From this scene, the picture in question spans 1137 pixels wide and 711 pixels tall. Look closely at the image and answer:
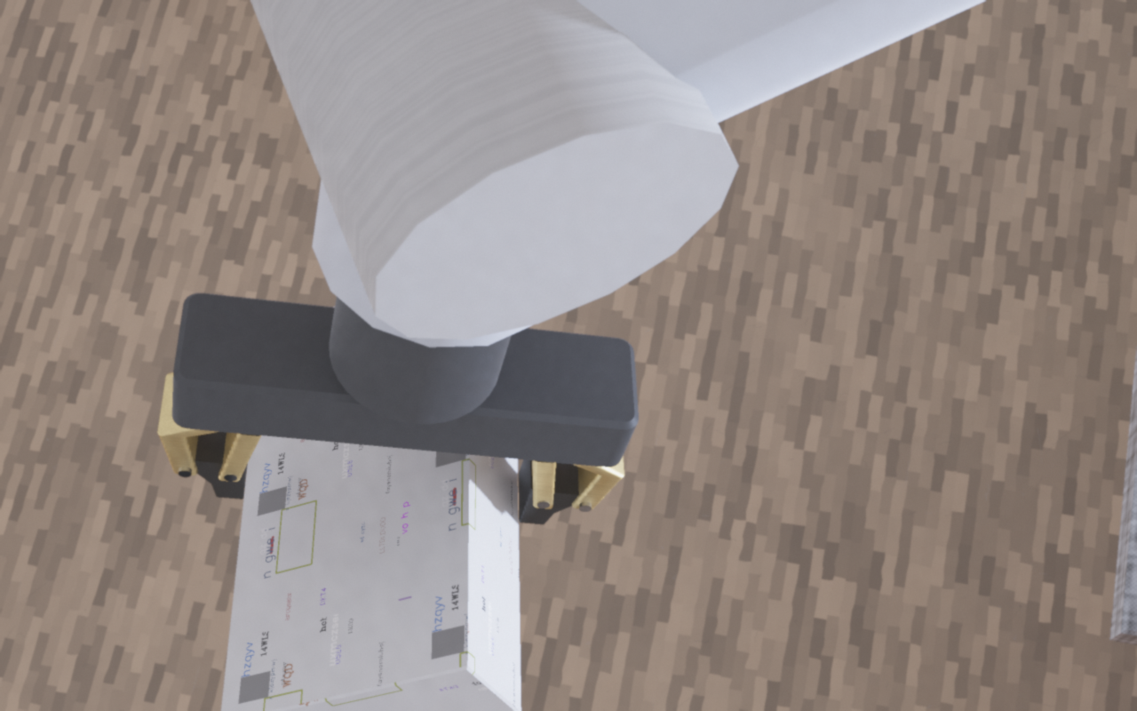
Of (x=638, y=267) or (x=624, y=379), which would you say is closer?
(x=638, y=267)

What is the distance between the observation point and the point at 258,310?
0.50 m

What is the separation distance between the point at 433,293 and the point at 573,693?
4.842ft

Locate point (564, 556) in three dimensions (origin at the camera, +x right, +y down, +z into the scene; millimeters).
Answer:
(-5, 238, 1854)

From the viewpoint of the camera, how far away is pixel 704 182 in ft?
1.27

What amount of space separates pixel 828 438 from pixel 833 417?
27mm

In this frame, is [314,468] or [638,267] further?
[314,468]

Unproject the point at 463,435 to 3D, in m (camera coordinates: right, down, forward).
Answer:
(-0.034, 0.026, 0.502)

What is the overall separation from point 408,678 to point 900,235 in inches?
60.60

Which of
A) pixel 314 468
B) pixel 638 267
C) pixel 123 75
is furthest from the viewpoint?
pixel 123 75

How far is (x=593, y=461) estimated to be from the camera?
0.52 m

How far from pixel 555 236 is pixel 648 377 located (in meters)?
1.54

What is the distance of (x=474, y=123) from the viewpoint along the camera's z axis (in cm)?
34.3

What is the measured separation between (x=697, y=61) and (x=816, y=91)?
1.70 m

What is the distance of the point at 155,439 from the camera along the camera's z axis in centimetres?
195.1

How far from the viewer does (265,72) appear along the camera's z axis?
2106 mm

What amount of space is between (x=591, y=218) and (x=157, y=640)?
1613 millimetres

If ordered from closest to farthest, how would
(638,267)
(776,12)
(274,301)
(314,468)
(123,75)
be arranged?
(776,12)
(638,267)
(274,301)
(314,468)
(123,75)

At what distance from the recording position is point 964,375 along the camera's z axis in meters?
1.88

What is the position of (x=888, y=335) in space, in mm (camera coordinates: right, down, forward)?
(389, -24, 1904)

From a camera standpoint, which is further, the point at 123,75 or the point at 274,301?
the point at 123,75

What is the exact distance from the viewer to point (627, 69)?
0.35 metres

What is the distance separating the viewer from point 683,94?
0.36 m
